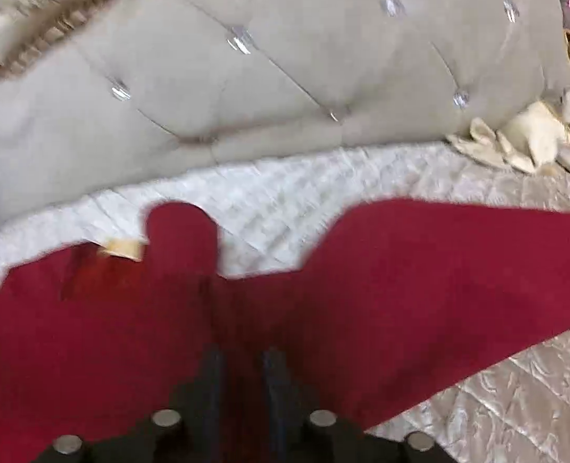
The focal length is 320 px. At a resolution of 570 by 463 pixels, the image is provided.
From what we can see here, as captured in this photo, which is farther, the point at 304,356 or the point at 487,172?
the point at 487,172

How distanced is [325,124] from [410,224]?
19.4 cm

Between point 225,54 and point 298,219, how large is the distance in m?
0.184

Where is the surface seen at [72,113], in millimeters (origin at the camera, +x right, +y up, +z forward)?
(-263, 164, 326)

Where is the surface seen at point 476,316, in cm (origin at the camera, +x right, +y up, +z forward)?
(10.4, -4.1, 14.4)

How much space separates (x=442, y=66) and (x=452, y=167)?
111 millimetres

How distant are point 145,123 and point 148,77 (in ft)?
0.184

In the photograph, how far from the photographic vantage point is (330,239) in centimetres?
19.3

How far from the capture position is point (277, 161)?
348 mm

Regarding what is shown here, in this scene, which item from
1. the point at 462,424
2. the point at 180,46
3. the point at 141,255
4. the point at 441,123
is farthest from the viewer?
the point at 441,123

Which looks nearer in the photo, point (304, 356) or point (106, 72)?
point (304, 356)

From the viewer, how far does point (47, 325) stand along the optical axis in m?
0.185

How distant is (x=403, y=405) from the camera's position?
0.403ft

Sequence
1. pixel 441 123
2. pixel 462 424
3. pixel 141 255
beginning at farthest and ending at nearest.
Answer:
pixel 441 123, pixel 141 255, pixel 462 424

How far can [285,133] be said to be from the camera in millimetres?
342

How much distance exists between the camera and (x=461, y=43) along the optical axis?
10.20 inches

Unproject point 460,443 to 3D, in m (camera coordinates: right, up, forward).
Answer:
(0.092, -0.098, 0.114)

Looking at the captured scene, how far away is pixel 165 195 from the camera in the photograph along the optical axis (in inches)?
13.21

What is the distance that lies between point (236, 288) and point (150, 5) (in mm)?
314

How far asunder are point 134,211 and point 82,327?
0.566 feet

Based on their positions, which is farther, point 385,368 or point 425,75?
point 425,75

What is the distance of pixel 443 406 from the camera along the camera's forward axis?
0.131 metres

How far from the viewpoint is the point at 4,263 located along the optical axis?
313mm
